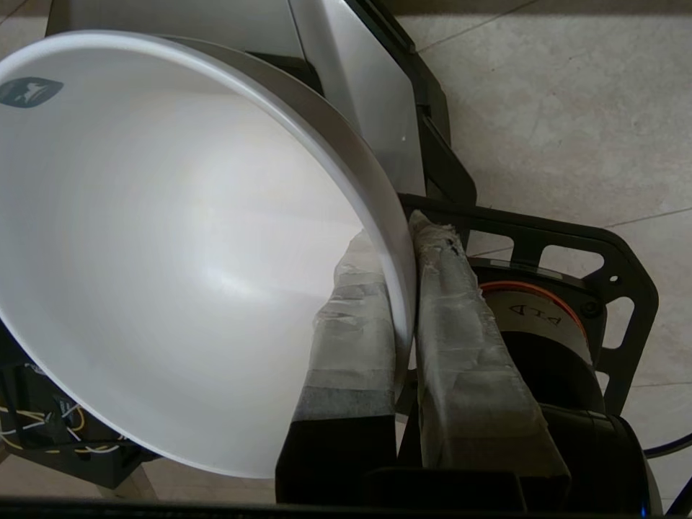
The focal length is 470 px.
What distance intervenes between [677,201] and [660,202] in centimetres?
2.0

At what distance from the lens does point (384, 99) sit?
1.469 ft

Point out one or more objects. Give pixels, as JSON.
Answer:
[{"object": "dish", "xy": [145, 246]}]

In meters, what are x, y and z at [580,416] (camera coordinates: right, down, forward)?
(0.082, 0.055, 0.157)

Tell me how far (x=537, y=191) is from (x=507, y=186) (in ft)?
0.141

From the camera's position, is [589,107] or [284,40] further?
[589,107]

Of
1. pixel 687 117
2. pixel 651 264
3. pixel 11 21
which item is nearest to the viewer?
pixel 687 117

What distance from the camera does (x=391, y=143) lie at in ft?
1.536

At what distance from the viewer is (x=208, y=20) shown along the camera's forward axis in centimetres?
46.1

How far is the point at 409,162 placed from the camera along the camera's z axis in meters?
0.480

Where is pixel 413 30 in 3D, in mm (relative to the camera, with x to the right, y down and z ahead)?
(91, -306, 616)

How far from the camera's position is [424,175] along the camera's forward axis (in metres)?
0.496

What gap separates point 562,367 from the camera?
195 millimetres

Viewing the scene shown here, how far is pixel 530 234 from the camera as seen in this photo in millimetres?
265

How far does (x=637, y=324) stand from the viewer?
0.845ft

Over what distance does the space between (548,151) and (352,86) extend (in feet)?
1.126

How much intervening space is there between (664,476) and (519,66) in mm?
874
